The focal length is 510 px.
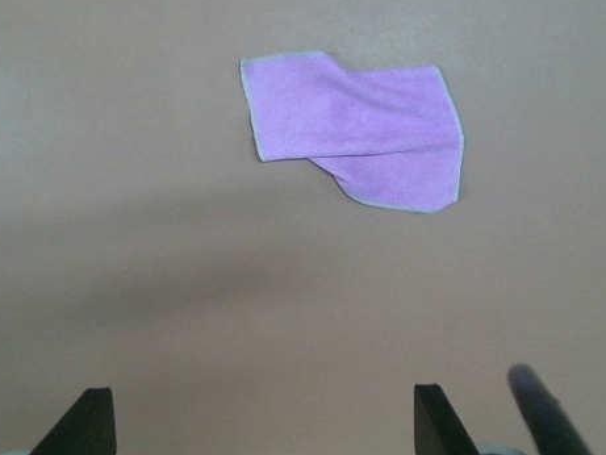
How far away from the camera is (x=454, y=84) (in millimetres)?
579

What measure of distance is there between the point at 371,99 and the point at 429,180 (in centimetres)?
11.8

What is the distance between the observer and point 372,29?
0.57m

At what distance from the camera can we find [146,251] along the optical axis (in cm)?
62.1

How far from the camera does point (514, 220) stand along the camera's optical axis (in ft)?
2.01

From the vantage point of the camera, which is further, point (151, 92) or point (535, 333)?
point (535, 333)

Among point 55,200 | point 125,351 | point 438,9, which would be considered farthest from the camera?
point 125,351

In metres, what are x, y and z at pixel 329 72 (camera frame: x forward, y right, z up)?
(0.574, 0.030, 0.177)

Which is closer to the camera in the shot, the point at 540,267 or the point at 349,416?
the point at 540,267

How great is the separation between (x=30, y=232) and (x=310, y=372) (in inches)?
15.28

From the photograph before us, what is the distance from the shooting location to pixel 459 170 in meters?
0.60

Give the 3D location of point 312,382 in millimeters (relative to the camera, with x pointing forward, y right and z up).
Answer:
(658, 12, -197)

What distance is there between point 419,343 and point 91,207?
1.440 feet

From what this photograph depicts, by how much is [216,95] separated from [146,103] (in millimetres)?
82

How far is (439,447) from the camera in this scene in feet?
0.40

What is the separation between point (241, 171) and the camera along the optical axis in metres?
0.60

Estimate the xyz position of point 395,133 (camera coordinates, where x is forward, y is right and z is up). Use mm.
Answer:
(587, 107, 109)

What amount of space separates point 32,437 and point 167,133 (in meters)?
0.44

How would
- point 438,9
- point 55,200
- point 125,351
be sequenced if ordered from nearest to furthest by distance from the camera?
point 438,9
point 55,200
point 125,351

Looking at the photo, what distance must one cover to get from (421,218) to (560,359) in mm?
260

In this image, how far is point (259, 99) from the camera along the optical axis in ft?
1.91

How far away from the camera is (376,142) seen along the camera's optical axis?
58.9 centimetres

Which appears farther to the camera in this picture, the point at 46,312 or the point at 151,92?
the point at 46,312
